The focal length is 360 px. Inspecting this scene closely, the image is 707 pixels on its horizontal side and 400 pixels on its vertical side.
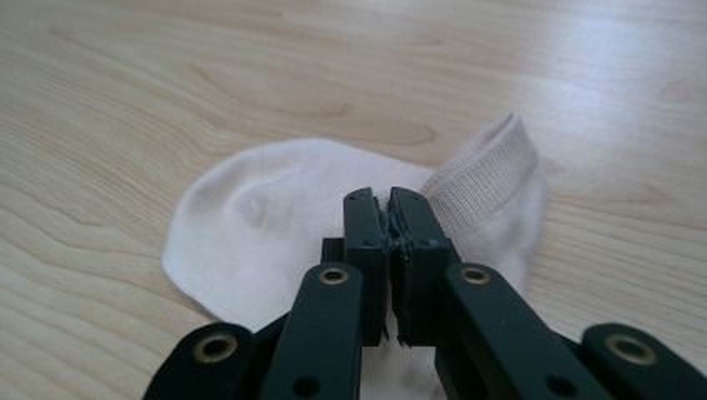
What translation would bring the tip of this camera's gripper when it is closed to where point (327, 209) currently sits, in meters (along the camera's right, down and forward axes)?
(-0.017, -0.003, 0.009)

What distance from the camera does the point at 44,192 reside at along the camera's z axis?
15.9 centimetres

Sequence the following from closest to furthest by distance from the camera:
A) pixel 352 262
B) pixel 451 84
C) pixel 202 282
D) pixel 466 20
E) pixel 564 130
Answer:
pixel 352 262, pixel 202 282, pixel 564 130, pixel 451 84, pixel 466 20

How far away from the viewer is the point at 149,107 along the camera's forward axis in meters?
0.184

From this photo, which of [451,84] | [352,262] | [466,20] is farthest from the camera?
[466,20]

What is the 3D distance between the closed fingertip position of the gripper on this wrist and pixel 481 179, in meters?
0.035

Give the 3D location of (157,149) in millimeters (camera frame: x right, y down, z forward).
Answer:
(-90, -23, 166)

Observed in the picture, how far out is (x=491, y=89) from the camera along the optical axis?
0.548 feet

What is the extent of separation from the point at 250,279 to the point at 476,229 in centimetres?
6.7

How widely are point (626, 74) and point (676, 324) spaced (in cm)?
11.4

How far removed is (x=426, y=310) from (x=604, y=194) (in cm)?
9.9

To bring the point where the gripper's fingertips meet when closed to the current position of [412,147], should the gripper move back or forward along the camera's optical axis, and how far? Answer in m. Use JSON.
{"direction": "forward", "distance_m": 0.040}

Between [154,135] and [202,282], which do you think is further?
[154,135]

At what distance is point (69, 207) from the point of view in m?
0.153

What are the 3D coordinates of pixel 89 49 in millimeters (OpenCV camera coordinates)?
(-160, -92, 219)

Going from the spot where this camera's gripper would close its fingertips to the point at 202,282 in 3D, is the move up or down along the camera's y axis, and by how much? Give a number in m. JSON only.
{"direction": "down", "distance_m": 0.018}

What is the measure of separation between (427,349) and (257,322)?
4.4cm

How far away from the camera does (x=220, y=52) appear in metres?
0.203

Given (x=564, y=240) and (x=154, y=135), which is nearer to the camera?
(x=564, y=240)

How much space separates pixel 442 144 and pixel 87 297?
147mm

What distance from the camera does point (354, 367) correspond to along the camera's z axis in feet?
0.165

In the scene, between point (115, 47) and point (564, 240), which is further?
point (115, 47)

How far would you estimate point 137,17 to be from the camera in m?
0.234

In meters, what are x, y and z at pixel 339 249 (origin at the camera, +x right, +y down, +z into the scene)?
(-0.003, 0.012, 0.089)

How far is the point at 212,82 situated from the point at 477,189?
0.147 m

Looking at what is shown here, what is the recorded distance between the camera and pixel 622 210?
0.419 feet

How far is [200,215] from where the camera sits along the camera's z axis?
126mm
